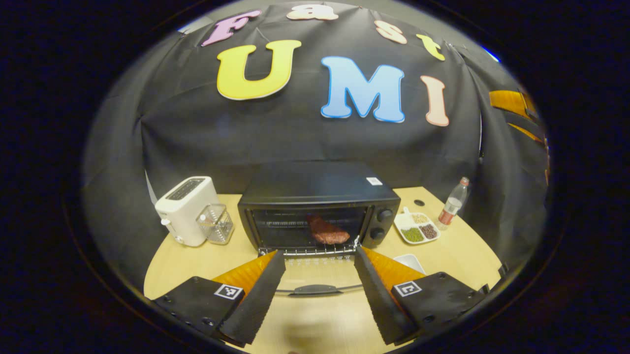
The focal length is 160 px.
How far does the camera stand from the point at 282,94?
1.595 ft

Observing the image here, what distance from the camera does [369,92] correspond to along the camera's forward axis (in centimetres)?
50.3

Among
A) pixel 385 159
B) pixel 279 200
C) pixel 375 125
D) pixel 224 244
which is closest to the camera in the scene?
pixel 279 200

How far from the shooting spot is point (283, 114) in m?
0.525

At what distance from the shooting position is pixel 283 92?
19.06 inches

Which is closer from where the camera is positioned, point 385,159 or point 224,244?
point 224,244

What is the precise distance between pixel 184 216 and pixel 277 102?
52.5 cm

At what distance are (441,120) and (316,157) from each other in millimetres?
683

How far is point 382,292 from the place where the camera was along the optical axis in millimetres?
62

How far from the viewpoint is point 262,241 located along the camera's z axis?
1.217ft

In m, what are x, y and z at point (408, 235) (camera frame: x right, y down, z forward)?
(0.301, 0.200, 0.416)

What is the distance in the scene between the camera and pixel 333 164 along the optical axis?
0.503 meters

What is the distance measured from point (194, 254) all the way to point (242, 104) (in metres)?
0.616

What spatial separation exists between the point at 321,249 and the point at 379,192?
0.222 metres

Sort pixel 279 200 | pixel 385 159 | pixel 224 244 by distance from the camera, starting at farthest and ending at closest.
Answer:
1. pixel 385 159
2. pixel 224 244
3. pixel 279 200

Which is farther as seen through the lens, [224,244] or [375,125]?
[375,125]

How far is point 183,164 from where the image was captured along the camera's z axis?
573 millimetres

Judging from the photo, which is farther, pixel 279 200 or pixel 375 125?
pixel 375 125

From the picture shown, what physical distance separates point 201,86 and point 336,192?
71.3cm

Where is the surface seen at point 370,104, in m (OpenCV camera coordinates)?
(0.217, -0.341, 0.529)

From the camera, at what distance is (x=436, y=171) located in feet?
2.315

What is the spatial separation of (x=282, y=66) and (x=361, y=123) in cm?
40.5

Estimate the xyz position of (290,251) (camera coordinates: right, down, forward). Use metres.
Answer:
(-0.067, 0.212, 0.370)
